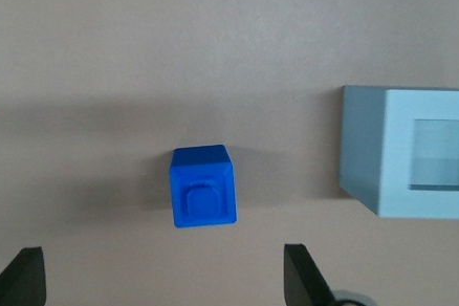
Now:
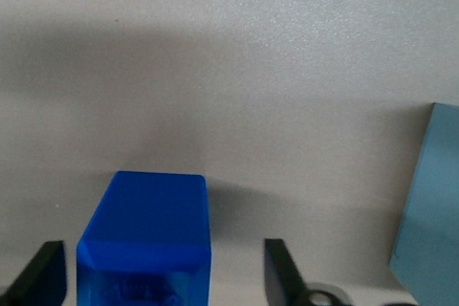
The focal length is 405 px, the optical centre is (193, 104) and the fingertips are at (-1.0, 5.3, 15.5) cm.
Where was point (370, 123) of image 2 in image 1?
[310, 101]
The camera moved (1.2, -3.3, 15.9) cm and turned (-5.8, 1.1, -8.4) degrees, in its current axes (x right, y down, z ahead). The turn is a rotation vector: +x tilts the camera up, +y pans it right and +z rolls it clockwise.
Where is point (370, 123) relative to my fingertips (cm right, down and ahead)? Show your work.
In image 1: (310, 101)
Lens distortion: small
Corrected for the turn = (310, 101) rotated by (5.8, -1.1, 8.4) degrees = (304, 77)
Disparity in x = 304 - 370 = -66 px
Pixels from centre = 304 - 193 = 111 px
Depth = (focal length * move right - pixels from centre * move ahead) / disparity = (405 * 1.2 - 111 * 15.9) / (-66) = (486 - 1764.9) / (-66) = -1278.9 / (-66) = 19.4 cm
Right of the camera = (x - centre x) * depth / focal length = (370 - 193) * 19.4 / 405 = 8.5 cm
Down from the camera = (y - centre y) * depth / focal length = (123 - 104) * 19.4 / 405 = 0.9 cm
From the fingertips = (right, down, depth) - fingertips = (8.5, 0.9, 19.4) - (-1.0, 5.3, 15.5) = (9.5, -4.4, 3.9) cm
Between the fingers? no
